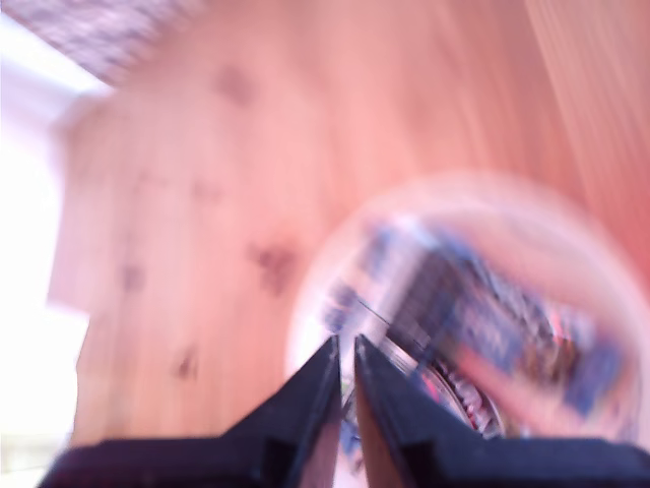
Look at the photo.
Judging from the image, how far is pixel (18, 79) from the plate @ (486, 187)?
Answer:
I'd say 68.7cm.
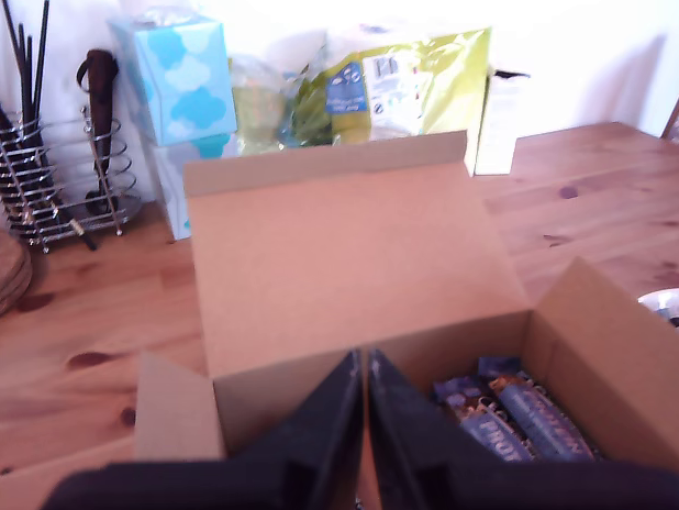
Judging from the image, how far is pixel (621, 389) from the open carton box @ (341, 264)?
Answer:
I'd say 19.3cm.
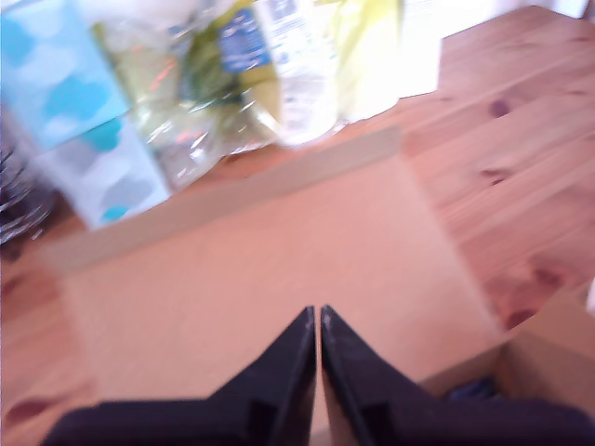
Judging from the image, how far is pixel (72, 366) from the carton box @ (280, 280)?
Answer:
I'd say 25.8cm.
